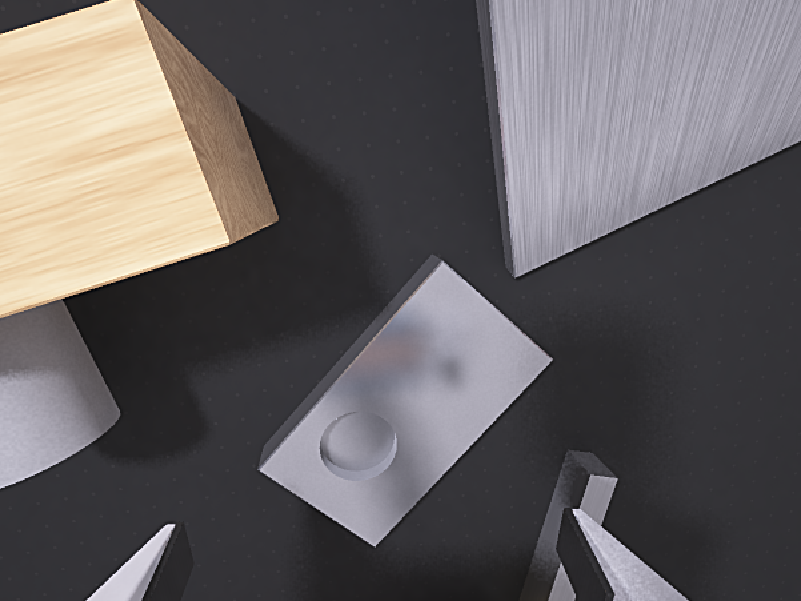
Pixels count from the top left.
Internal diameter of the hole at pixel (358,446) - 2.5 centimetres
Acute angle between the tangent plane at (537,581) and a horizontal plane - 90 deg
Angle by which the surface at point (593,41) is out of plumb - 54 deg
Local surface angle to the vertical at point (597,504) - 90 deg
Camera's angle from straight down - 15 deg
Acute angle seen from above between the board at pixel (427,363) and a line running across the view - 48 deg
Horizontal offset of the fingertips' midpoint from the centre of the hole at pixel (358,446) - 0.4 centimetres
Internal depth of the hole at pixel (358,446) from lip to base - 0.6 centimetres
